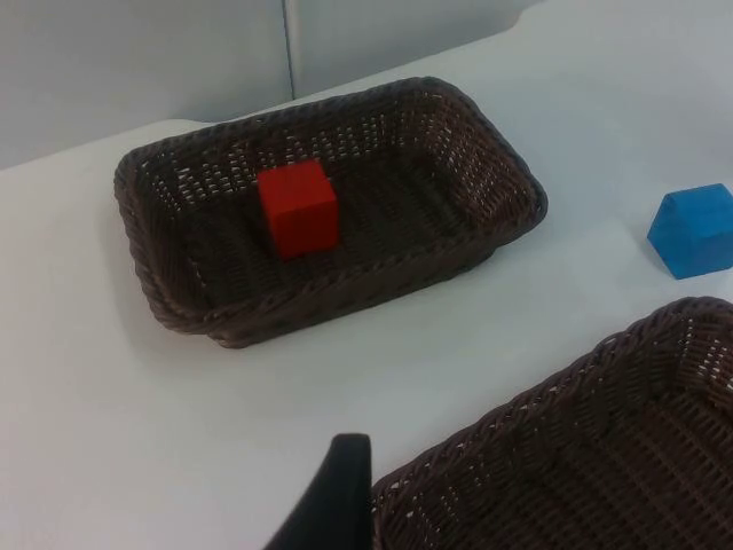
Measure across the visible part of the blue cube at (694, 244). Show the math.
True span ≈ 6.6 cm
Opposite edges: (684, 191), (701, 274)
Apparent span = sqrt((701 - 684)^2 + (274 - 191)^2) = 85 px
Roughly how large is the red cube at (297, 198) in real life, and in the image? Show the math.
True span ≈ 6.8 cm
Opposite edges: (289, 165), (312, 252)
Apparent span = sqrt((312 - 289)^2 + (252 - 165)^2) = 90 px
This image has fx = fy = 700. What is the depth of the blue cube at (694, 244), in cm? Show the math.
Distance from the camera = focal length * true span / apparent span = 700 * 6.6 / 85 = 54.4 cm
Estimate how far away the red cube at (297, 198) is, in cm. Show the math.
Distance from the camera = focal length * true span / apparent span = 700 * 6.8 / 90 = 52.9 cm
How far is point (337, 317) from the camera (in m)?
0.529
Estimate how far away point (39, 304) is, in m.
0.538
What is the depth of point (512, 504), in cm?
43.0
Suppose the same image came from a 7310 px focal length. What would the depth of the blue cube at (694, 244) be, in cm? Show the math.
Distance from the camera = focal length * true span / apparent span = 7310 * 6.6 / 85 = 567.6 cm
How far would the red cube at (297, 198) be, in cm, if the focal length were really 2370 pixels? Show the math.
Distance from the camera = focal length * true span / apparent span = 2370 * 6.8 / 90 = 179.1 cm
